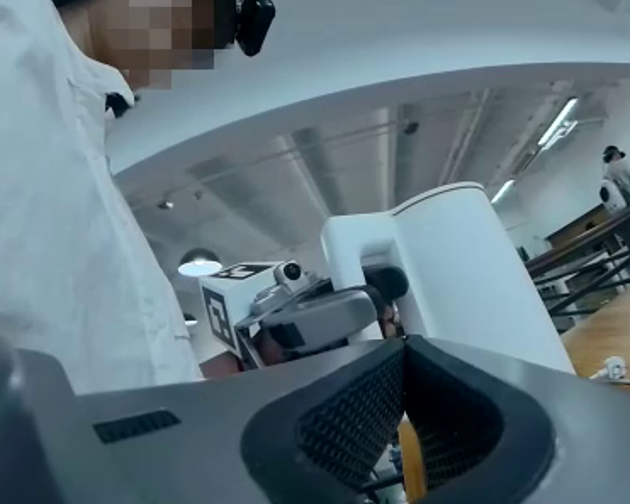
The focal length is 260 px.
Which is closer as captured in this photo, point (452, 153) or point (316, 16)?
point (316, 16)

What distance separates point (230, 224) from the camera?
16.712ft

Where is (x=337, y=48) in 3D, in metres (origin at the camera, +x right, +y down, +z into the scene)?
(0.055, -1.279, 1.349)

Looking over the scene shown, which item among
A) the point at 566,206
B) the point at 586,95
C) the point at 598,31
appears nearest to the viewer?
the point at 598,31

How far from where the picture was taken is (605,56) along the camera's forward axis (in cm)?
80.5

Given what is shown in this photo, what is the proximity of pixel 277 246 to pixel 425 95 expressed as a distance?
5471 millimetres

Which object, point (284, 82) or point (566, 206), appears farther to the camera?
point (566, 206)

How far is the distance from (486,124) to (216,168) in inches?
171.72

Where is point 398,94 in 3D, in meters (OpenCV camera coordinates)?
(0.427, -0.901, 1.236)

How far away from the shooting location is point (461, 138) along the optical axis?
3.67 meters

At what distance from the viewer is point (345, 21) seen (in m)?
1.44

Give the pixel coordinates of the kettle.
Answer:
(454, 262)

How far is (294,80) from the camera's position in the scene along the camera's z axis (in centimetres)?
131.5

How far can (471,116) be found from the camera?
10.473 ft

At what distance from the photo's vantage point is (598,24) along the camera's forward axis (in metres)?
0.90

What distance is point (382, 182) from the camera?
4.74 meters

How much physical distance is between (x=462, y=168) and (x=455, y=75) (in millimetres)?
4156

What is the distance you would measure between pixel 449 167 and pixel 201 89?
4.61 meters
